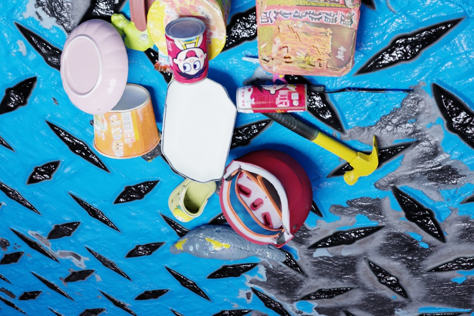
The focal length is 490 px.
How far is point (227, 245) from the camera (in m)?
1.27
